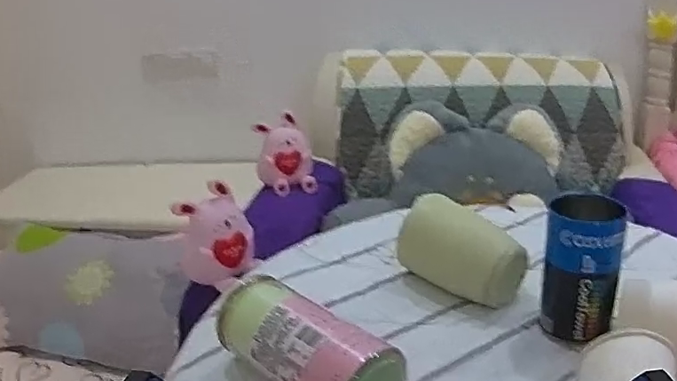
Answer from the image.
Check whether the pale green roll near 448,244 measures more than 1.7 inches from side to side.
yes

If you measured from the camera, would the blue metal cup near 586,236 or the pale green roll near 448,244 be closer?
the blue metal cup

What is the real-world size of the blue metal cup near 586,236 at its longest?
4.8 inches

How long do you think the pale green roll near 448,244 is?
4.7 inches

What distance is the grey plush near 473,164 from the camera at?
43.1 inches

